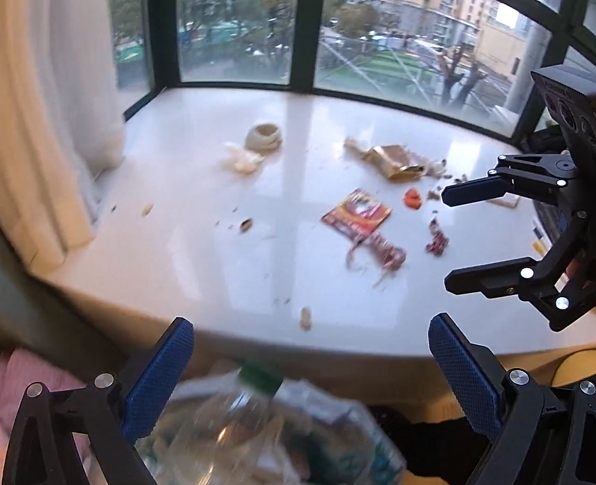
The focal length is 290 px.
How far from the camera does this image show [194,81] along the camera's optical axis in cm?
86.2

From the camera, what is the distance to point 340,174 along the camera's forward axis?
1.889 feet

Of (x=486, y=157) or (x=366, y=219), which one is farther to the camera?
(x=486, y=157)

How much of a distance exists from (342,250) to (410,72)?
69.0cm

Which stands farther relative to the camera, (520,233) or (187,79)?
(187,79)

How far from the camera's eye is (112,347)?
2.320ft

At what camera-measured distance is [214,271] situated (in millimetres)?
408

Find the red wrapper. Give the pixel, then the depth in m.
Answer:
[357,213], 0.504 m

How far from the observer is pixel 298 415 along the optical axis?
20.4cm

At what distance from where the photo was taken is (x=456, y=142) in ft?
2.45

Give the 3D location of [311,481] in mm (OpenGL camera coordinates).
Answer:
(9, -223, -200)

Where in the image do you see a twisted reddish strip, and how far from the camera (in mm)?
[383,257], 440 mm

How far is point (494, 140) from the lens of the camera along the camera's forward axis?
0.81 m

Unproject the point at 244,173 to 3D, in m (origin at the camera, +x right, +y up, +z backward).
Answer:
(-0.107, 0.137, -0.558)

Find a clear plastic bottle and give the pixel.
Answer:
(224, 430)

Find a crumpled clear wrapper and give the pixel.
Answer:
(243, 160)

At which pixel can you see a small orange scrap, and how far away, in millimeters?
[413, 199], 543 millimeters

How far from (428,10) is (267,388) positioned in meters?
0.96

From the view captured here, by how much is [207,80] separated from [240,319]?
0.87 metres

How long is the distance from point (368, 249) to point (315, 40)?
66.7 cm

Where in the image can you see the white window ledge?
[220, 271]

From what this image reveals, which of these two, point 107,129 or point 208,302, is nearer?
point 208,302

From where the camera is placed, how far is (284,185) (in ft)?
1.77
